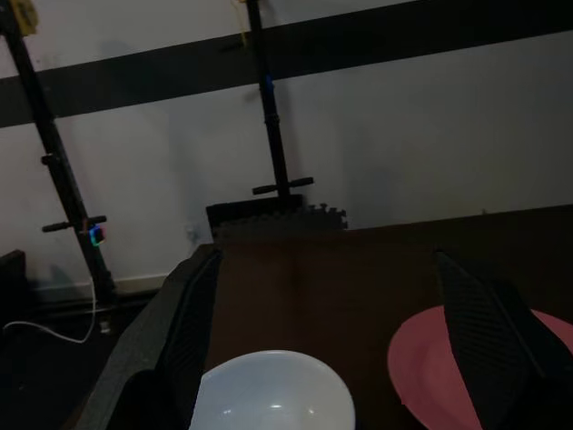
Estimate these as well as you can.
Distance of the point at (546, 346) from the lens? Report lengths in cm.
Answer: I'd say 6.8cm.
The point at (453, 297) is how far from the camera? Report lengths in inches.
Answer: Somewhere near 3.8in.
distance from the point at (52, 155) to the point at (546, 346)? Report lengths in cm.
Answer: The distance is about 158.5cm.
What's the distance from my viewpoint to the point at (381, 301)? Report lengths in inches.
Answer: Looks like 19.4in.
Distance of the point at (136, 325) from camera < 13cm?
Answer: yes
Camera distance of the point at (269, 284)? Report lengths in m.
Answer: The depth is 0.576m.
